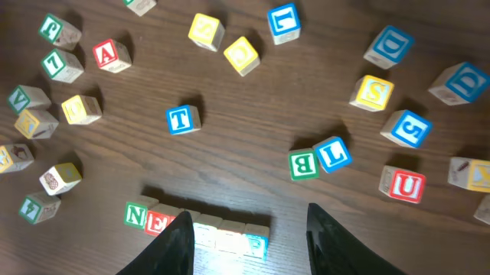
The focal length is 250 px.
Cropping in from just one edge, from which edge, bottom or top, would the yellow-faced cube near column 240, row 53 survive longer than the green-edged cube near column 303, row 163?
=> bottom
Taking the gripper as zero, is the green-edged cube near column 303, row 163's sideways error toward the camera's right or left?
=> right
